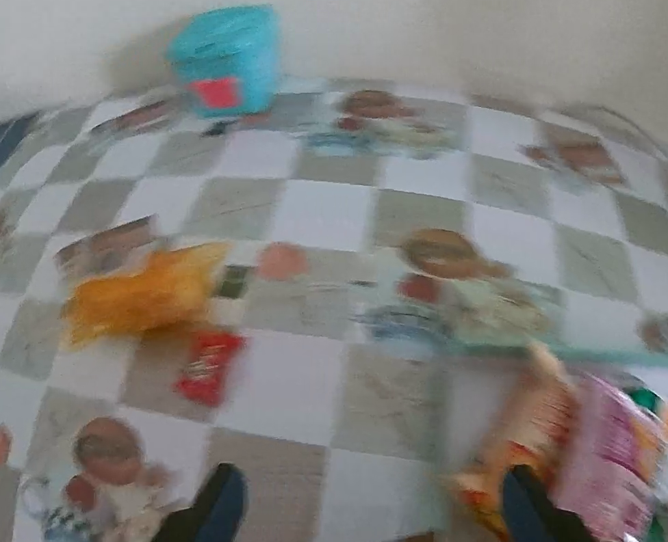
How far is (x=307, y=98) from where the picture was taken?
14.70 inches

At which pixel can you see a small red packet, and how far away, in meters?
[208,362], 0.217 meters

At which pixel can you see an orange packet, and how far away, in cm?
(139,295), 21.4 cm

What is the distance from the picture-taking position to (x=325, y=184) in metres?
0.306

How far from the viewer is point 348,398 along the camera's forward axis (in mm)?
217

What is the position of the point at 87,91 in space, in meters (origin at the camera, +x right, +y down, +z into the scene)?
(-0.303, -0.240, 0.424)

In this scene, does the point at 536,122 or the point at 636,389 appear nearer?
the point at 636,389

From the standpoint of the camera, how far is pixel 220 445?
20.5 centimetres

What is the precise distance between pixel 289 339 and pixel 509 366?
0.124 m

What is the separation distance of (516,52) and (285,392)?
353 millimetres

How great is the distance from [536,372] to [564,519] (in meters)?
0.131

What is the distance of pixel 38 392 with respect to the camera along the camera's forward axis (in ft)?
0.744

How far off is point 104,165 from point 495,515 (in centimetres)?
40.8

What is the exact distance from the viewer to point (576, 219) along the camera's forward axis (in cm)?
28.4

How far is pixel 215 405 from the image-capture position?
21.7cm

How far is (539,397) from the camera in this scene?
6.96 inches

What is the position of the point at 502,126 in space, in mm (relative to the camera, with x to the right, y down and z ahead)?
(144, -136, 340)

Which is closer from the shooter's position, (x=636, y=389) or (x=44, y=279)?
(x=636, y=389)
